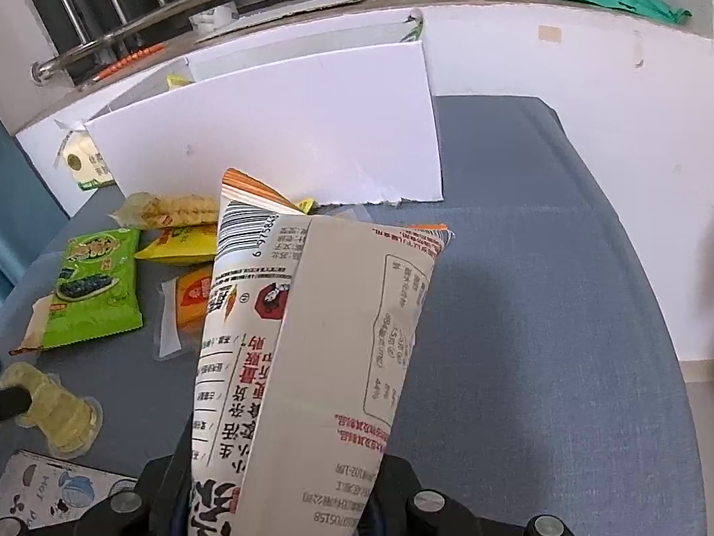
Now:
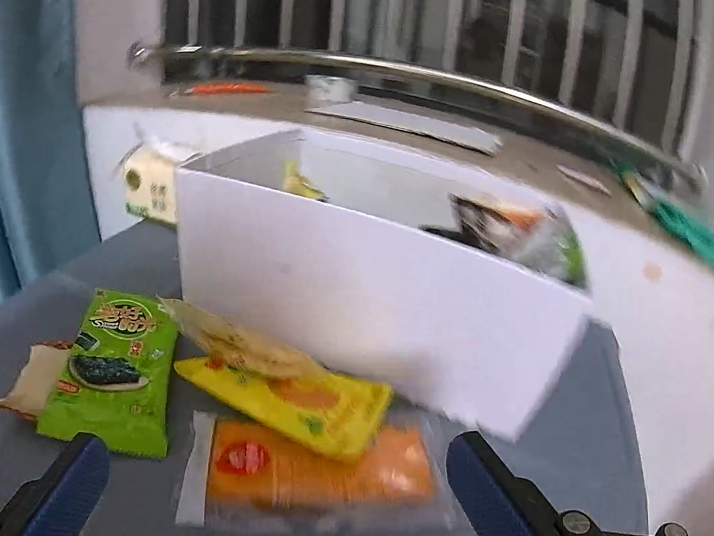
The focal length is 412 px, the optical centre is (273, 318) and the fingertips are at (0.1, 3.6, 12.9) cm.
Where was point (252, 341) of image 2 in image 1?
[167, 199]
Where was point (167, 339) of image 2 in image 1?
[129, 247]
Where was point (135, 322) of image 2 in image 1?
[102, 248]
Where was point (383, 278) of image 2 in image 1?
[257, 116]
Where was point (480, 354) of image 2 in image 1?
[363, 136]
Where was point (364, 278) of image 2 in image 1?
[244, 124]
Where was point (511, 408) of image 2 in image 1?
[420, 170]
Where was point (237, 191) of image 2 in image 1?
[127, 114]
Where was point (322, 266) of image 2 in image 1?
[214, 133]
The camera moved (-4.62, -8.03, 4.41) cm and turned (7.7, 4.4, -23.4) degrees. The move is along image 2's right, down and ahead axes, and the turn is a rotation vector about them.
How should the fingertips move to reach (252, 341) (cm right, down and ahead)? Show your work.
In image 1: (167, 199)
Lens distortion: small
With the camera's turn undone = (167, 199) rotated by (-7.7, -4.4, 23.4) degrees = (182, 216)
Parallax in y = 216 − 341 = -125 px
Pixels from centre = 216 − 318 = -102 px
Depth = (focal length × move down − pixels from centre × move ahead) / parallax = (412 × (-8.03) − (-102) × 4.41) / (-125) = (-3308.36 − (-449.82)) / (-125) = -2858.54 / (-125) = 22.9 cm
Right of the camera = (x − centre x) × depth / focal length = (252 − 273) × 22.9 / 412 = -1.2 cm
Down from the camera = (y − centre y) × depth / focal length = (341 − 318) × 22.9 / 412 = 1.3 cm
From the fingertips = (right, down, depth) − fingertips = (-1.2, 1.3, 22.9) − (0.1, 3.6, 12.9) = (-1.3, -2.3, 10.0) cm
Is that point where the fingertips would close? no
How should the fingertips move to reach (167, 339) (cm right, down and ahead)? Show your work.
In image 1: (129, 247)
Lens distortion: too large to triangulate
Depth by eye ≈ 28.4 cm
Right of the camera ≈ -7.5 cm
Down from the camera ≈ 1.5 cm
From the fingertips = (right, down, depth) − fingertips = (-7.5, 1.5, 28.4) − (0.1, 3.6, 12.9) = (-7.6, -2.1, 15.5) cm
Is that point where the fingertips would close? no
